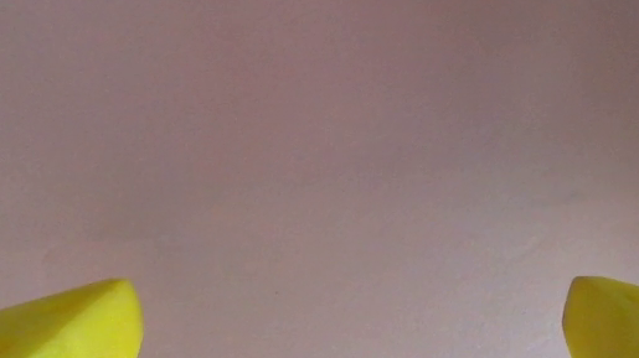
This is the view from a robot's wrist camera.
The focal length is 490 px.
Relative to the gripper, where exactly is the pink paper near (343, 99): left/right, above/below, ahead/behind? 0.2 centimeters left, 3.2 centimeters up and 2.4 centimeters forward
